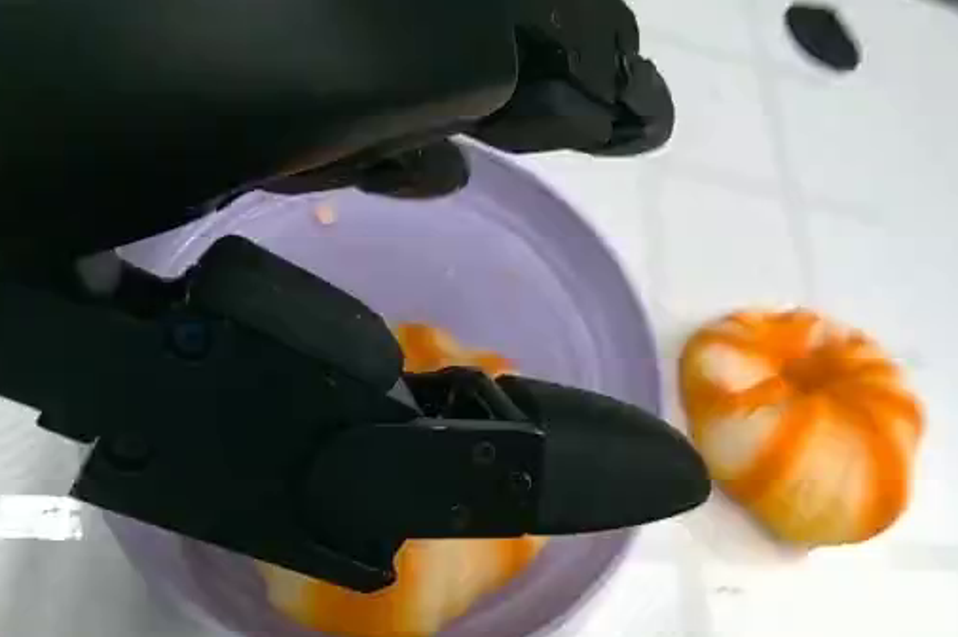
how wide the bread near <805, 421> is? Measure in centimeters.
9.5 centimeters, roughly.

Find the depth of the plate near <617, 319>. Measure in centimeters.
About 29.6 centimeters from the camera.

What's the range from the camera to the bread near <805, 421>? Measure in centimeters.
Somewhere near 28.0 centimeters.

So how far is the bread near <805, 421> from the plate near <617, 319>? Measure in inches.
roughly 3.2 inches

